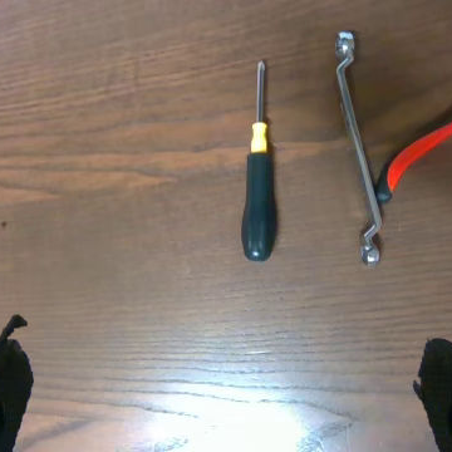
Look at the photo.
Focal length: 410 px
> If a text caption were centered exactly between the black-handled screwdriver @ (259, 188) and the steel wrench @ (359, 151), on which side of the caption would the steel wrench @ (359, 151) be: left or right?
right
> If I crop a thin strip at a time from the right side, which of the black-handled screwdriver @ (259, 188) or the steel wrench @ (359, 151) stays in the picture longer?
the black-handled screwdriver
